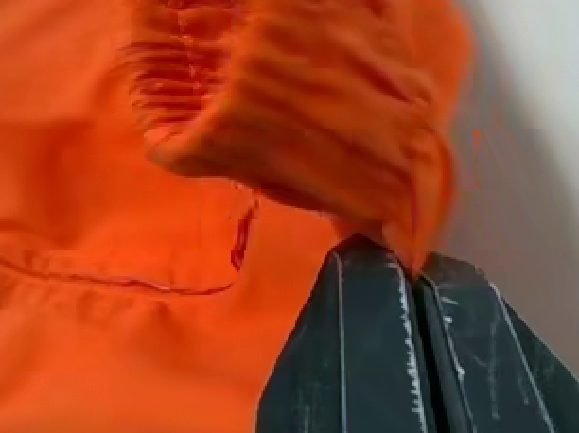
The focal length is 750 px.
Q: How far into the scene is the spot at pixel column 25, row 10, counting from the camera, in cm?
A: 25.2cm.
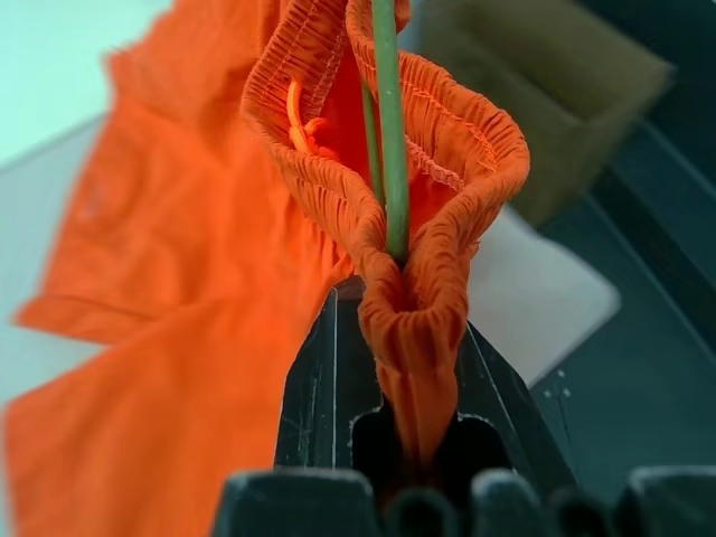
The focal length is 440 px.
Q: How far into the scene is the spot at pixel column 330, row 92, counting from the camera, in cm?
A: 12.7cm.
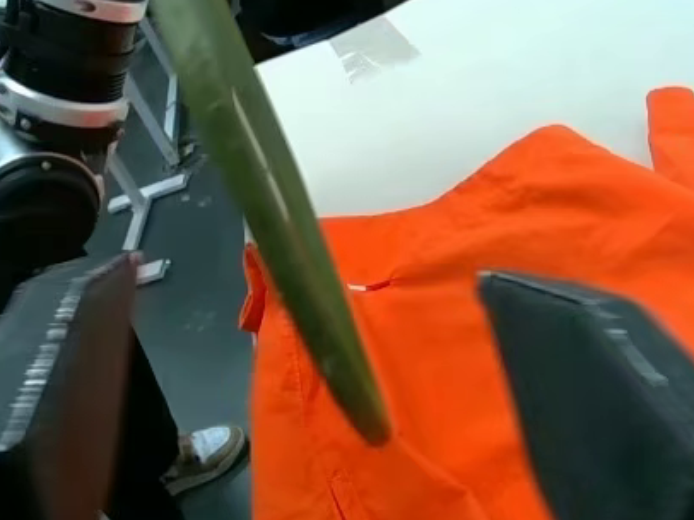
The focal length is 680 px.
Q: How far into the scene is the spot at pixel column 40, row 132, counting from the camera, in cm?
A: 30.3cm.
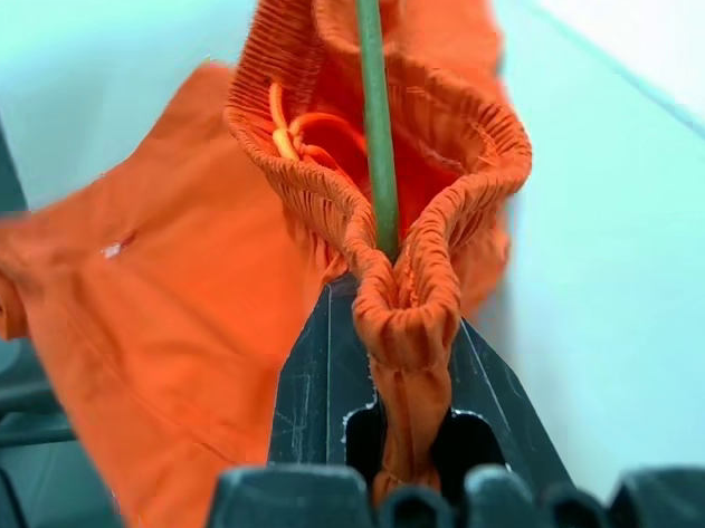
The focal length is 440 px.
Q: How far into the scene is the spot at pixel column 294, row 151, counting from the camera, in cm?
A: 12.1cm.
